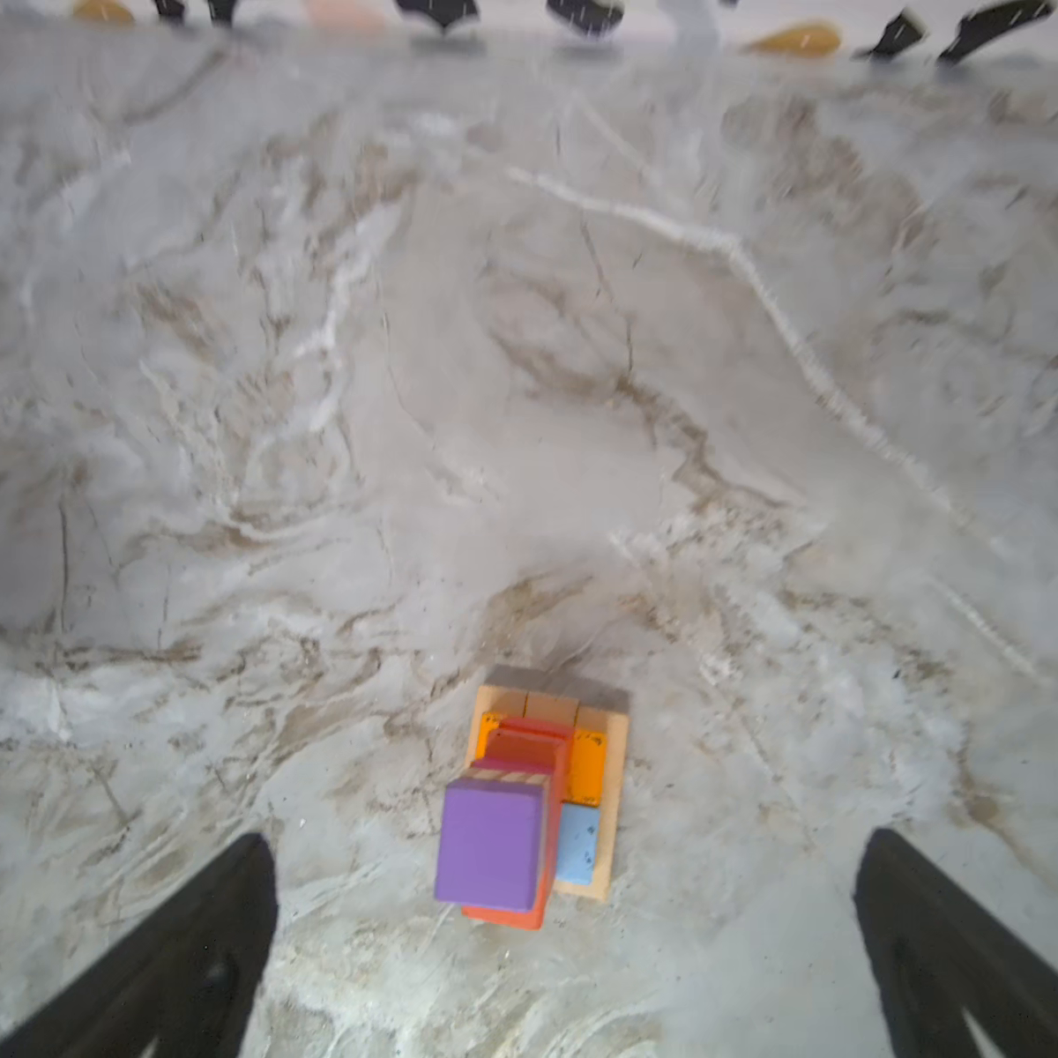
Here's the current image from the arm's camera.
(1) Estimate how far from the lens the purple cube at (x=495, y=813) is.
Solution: 17.9 cm
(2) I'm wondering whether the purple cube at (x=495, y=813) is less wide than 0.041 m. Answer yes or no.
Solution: yes
